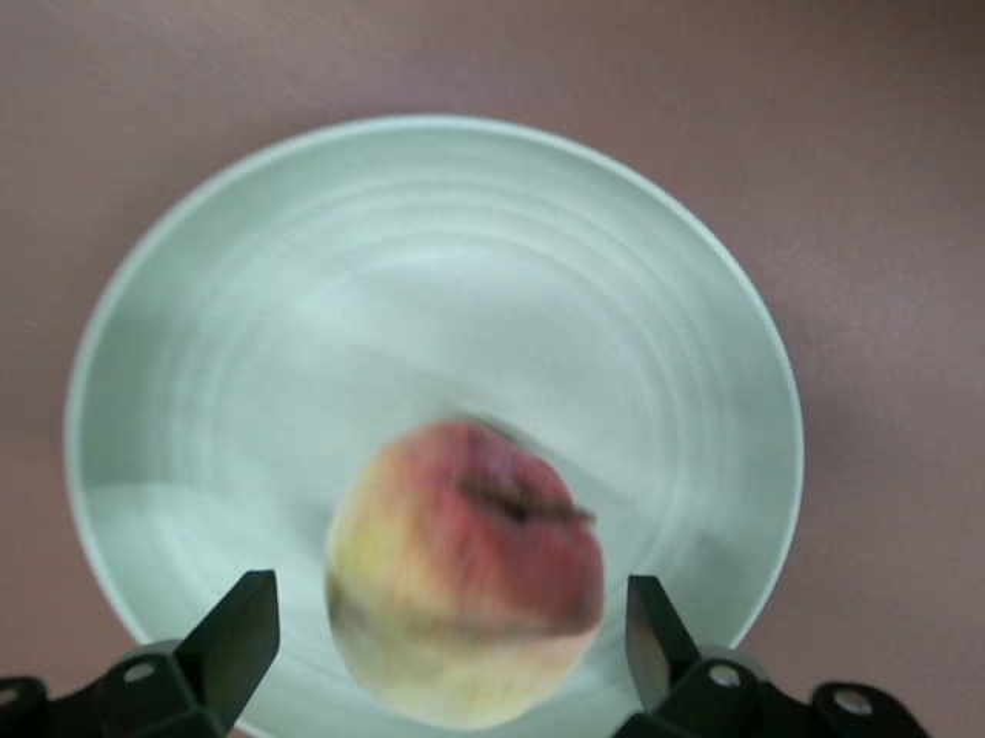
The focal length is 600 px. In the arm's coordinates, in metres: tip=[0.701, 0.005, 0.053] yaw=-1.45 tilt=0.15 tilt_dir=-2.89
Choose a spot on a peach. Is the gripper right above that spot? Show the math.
Peach: pixel (464, 554)
Going straight down, the gripper lands at: (457, 587)
Error right in the image ≈ 0.003 m
Error up in the image ≈ 0.018 m
Image right, in the arm's axes = (cos(yaw), sin(yaw)) = (cos(-1.45), sin(-1.45)) = (0.121, -0.993)
Image up, in the arm's axes = (-sin(yaw), cos(yaw)) = (0.993, 0.121)
Move = error right × image right + error up × image up = 0.003 × (0.121, -0.993) + 0.018 × (0.993, 0.121) = (0.018, -0.001) m
Target = tip + move = (0.701, 0.005) + (0.018, -0.001) = (0.719, 0.004) m
Length of the move = √(0.018² + (-0.001)²) = 0.018 m
Lined up (within 0.02 m)? 0.018 < 0.02, so yes
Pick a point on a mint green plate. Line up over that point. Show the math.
Mint green plate: pixel (388, 275)
Going straight down, the gripper lands at: (457, 587)
Error right in the image ≈ -0.021 m
Error up in the image ≈ 0.080 m
Image right, in the arm's axes = (cos(yaw), sin(yaw)) = (cos(-1.45), sin(-1.45)) = (0.121, -0.993)
Image up, in the arm's axes = (-sin(yaw), cos(yaw)) = (0.993, 0.121)
Move = error right × image right + error up × image up = -0.021 × (0.121, -0.993) + 0.080 × (0.993, 0.121) = (0.077, 0.031) m
Target = tip + move = (0.701, 0.005) + (0.077, 0.031) = (0.778, 0.036) m
Length of the move = √(0.077² + 0.031²) = 0.083 m
Already lined up (within 0.02 m)? 0.083 ≥ 0.02, so no
